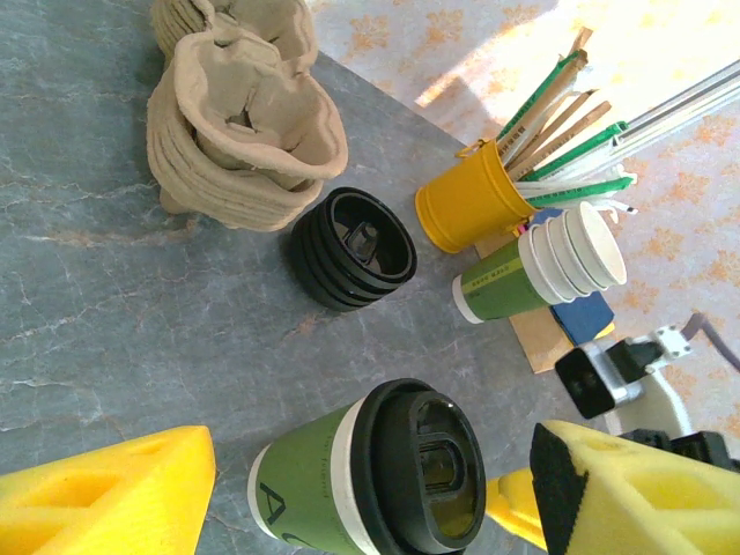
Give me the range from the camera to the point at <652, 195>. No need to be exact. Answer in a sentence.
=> Looking through the camera, the point at <652, 195> is about 76 centimeters away.
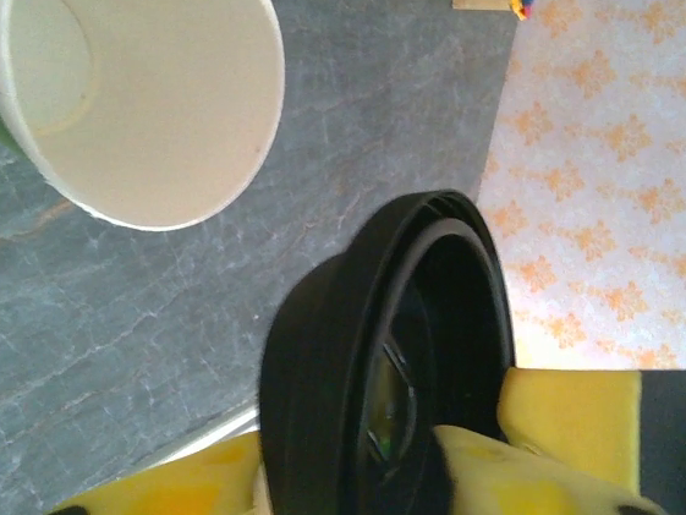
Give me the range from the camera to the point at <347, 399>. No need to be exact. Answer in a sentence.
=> Looking through the camera, the point at <347, 399> is about 7 centimeters away.
